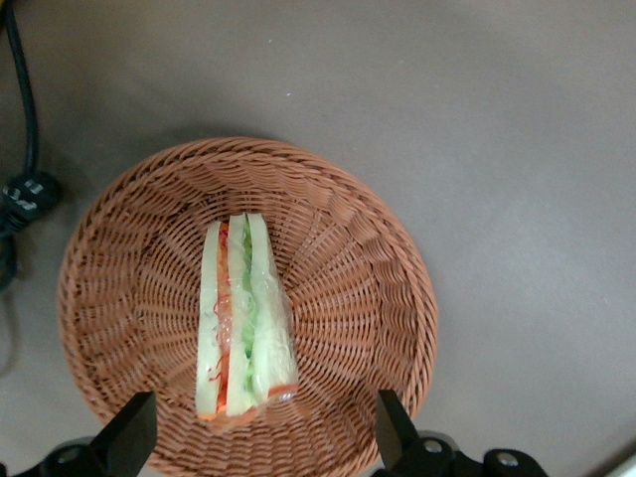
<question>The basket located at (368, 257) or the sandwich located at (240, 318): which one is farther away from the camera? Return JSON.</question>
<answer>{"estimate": "basket"}</answer>
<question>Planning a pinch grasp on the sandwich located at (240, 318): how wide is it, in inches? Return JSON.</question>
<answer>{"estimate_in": 2.4}</answer>
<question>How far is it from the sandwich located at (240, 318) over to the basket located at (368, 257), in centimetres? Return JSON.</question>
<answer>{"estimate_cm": 11.8}</answer>
